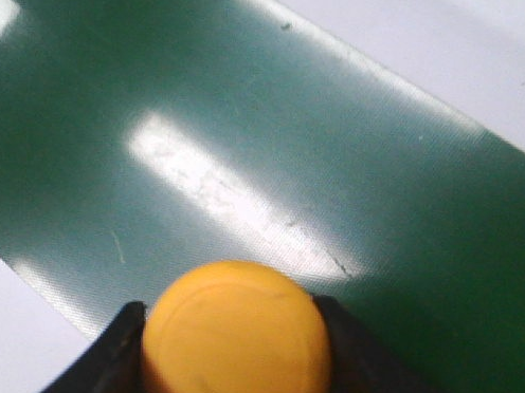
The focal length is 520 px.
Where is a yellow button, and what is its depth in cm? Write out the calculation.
Location: (237, 354)
Endpoints: (142, 362), (330, 362)
Size in the image = 330 - 142 = 188 px
Physical size ~ 3.4 cm
Depth = focal length * physical size / size in the image = 520 * 3.4 / 188 = 9.4 cm
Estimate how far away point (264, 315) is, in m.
0.093
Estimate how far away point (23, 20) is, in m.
0.234
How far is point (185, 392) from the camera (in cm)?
9.0
